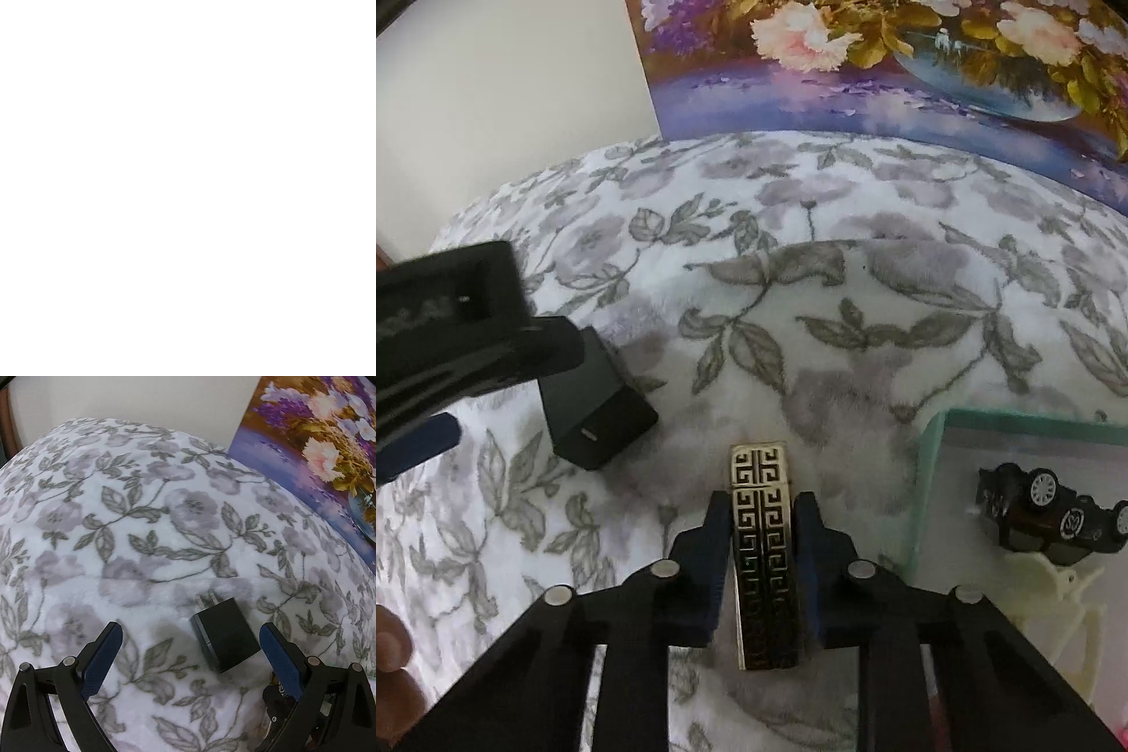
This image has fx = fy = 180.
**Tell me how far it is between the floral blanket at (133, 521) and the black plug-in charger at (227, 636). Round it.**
6 inches.

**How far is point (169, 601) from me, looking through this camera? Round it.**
6 inches.

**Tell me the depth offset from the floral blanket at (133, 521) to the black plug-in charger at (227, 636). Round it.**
-2 inches.

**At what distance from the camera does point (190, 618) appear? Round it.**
6 inches.

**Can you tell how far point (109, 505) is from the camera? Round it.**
7 inches.

